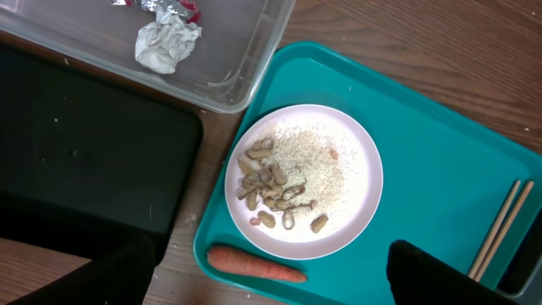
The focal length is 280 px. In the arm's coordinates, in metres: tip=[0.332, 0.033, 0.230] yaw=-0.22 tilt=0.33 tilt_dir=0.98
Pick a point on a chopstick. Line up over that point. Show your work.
Chopstick: pixel (528, 187)
Where the gripper would land: (246, 153)
Offset right in the picture ≈ 0.381 m
Offset up in the picture ≈ -0.049 m
Picture right, in the arm's axes = (cos(yaw), sin(yaw)) = (cos(-0.22), sin(-0.22)) = (0.976, -0.218)
Picture up, in the arm's axes = (-sin(yaw), cos(yaw)) = (0.218, 0.976)
Move = offset right × picture right + offset up × picture up = 0.381 × (0.976, -0.218) + (-0.049) × (0.218, 0.976) = (0.361, -0.131) m
Goal = tip + move = (0.332, 0.033) + (0.361, -0.131) = (0.693, -0.098) m
Length of the move = √(0.361² + (-0.131)²) = 0.384 m
Lined up before the move (within 0.02 m)? 0.384 ≥ 0.02, so no
